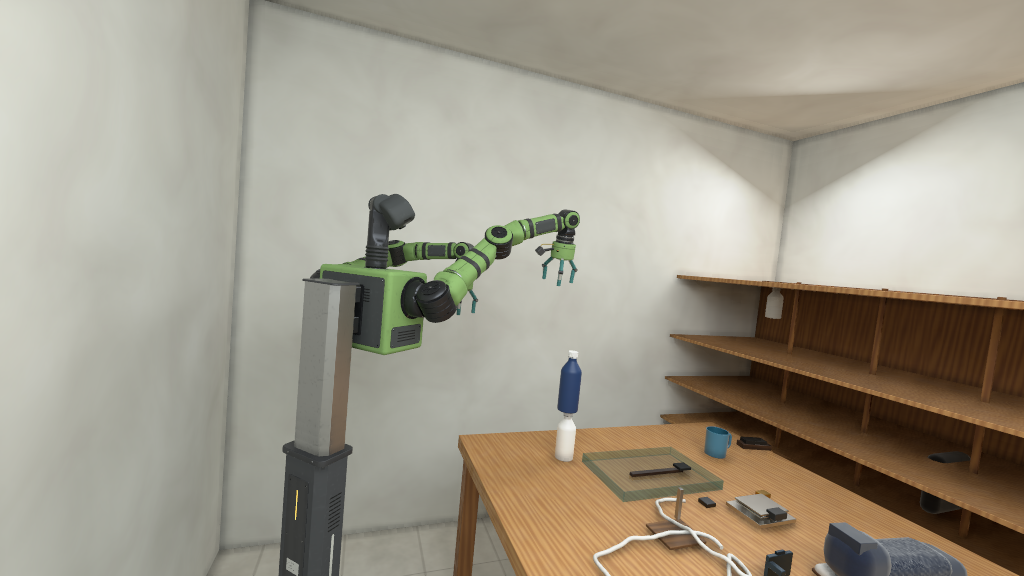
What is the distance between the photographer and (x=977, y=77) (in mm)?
1803

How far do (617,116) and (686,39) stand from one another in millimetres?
621

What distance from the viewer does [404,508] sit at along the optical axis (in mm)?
2117

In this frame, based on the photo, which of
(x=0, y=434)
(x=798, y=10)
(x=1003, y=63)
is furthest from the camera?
(x=1003, y=63)

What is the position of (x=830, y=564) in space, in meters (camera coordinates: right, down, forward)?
(0.762, 0.661, 0.980)

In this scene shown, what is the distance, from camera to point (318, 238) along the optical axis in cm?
187.7

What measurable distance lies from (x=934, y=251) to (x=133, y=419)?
10.786 feet

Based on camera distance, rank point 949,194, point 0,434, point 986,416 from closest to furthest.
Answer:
1. point 0,434
2. point 986,416
3. point 949,194

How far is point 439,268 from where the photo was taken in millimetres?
2070

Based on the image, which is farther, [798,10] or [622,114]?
[622,114]

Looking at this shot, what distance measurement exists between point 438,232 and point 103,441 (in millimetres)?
1400

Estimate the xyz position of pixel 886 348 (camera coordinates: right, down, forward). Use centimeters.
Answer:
(192.7, 31.1, 210.9)

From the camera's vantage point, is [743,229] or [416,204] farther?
[743,229]

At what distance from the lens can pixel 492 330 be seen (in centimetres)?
219.2

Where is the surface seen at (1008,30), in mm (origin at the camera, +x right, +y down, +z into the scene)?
(1796, -931, 1482)

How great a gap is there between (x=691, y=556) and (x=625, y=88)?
213.8 centimetres

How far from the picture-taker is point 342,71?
6.071 ft

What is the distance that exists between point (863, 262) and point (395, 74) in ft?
8.939

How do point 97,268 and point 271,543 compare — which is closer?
point 97,268

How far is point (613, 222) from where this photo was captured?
2.378 metres

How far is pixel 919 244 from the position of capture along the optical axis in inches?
82.95

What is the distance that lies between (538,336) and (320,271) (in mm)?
1336

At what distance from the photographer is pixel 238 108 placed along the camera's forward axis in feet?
5.509
